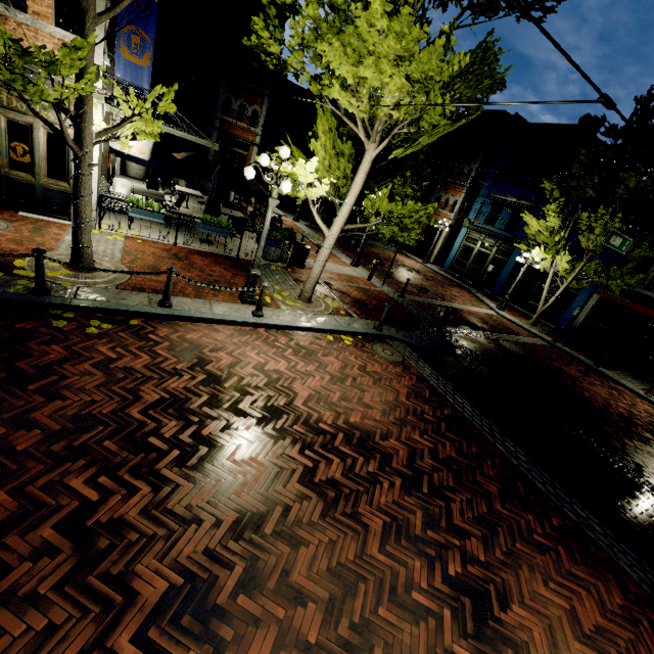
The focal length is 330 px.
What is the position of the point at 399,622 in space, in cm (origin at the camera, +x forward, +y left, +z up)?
(322, -71, -292)

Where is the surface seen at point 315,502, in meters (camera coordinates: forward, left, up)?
(4.09, 0.15, -2.19)

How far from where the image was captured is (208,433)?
4.49 m

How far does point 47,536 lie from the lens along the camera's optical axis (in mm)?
2902

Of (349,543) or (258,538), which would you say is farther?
(349,543)

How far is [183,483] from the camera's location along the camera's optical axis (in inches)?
147

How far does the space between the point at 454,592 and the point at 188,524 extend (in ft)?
9.93

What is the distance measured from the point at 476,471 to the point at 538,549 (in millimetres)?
1286

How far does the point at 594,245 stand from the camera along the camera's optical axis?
50.7 feet

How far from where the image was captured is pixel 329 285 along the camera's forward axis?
1216 centimetres

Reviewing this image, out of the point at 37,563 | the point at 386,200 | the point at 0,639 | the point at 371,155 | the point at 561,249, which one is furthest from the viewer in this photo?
the point at 561,249

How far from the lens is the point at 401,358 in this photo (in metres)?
8.80

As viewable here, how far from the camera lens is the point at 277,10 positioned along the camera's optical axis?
21.3 meters

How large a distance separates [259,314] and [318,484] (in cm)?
444

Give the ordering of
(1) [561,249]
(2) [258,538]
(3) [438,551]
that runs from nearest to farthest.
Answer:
(2) [258,538], (3) [438,551], (1) [561,249]

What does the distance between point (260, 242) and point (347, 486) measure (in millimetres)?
5666

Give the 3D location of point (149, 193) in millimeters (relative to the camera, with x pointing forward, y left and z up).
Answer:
(11945, 6477, 4871)

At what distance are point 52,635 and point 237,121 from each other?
27.7 meters

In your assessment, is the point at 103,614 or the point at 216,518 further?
the point at 216,518

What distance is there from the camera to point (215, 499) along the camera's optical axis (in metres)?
3.71

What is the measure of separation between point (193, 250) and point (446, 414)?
349 inches

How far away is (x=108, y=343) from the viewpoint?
5438mm

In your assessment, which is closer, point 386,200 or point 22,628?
point 22,628
